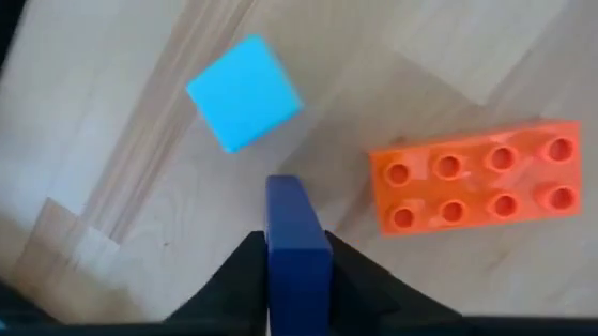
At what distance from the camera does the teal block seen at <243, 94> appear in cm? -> about 11.2cm
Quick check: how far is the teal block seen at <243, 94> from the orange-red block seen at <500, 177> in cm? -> about 9.2cm
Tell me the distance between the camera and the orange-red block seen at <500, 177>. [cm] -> about 11.8cm
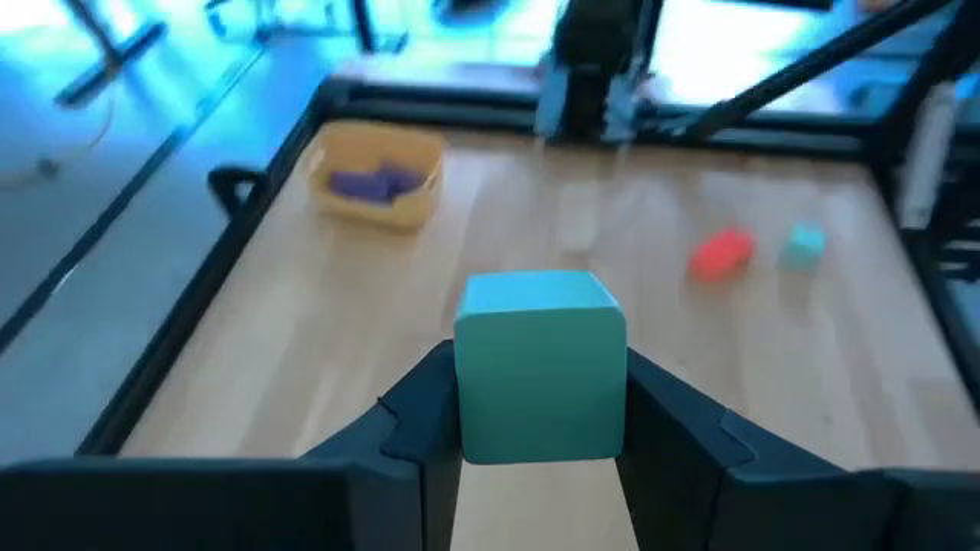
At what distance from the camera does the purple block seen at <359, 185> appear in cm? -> about 58.1cm
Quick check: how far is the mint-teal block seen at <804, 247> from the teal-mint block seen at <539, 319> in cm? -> about 53.2cm
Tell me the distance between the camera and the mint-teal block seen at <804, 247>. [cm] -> about 51.2cm
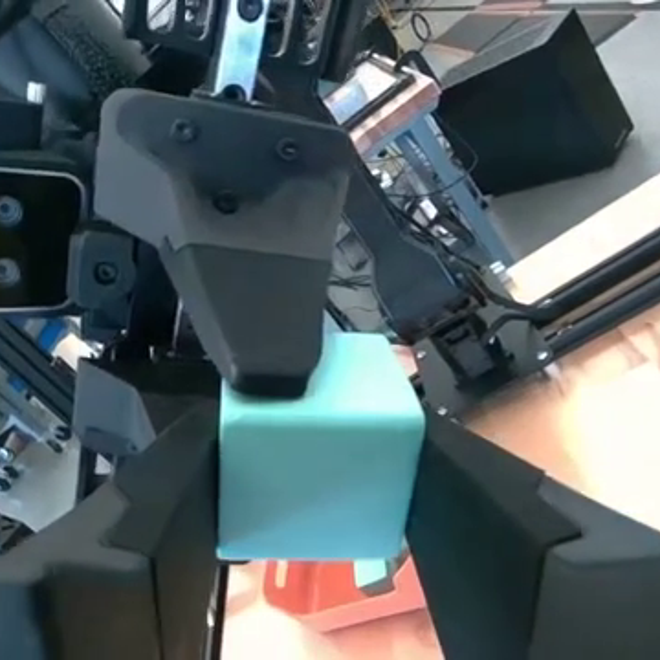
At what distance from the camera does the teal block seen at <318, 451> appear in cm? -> about 8.8cm
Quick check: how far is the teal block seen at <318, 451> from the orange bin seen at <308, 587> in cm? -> about 50.1cm
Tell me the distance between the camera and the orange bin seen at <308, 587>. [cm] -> about 53.6cm
